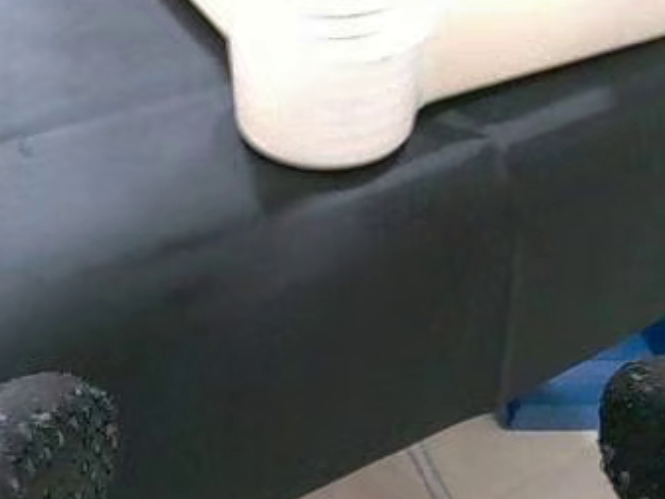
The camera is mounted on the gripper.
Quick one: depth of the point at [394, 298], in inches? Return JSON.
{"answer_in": 9.1}
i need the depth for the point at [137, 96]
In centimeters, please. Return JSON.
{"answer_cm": 24.2}
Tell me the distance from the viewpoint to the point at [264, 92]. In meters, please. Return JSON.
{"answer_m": 0.211}
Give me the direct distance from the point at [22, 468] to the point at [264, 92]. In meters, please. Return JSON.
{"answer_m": 0.153}
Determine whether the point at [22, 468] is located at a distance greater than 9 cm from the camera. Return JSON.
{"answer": false}
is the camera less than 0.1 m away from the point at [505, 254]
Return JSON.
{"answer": false}
